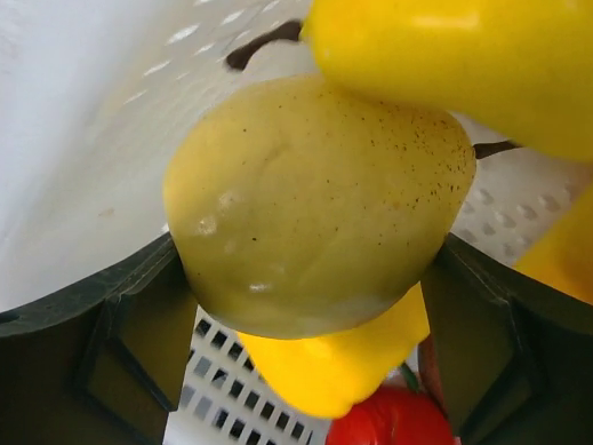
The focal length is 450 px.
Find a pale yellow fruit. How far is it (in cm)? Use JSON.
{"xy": [315, 208], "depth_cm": 9.6}
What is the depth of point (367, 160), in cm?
10.0
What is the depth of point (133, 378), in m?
0.089
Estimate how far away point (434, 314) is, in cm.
12.6
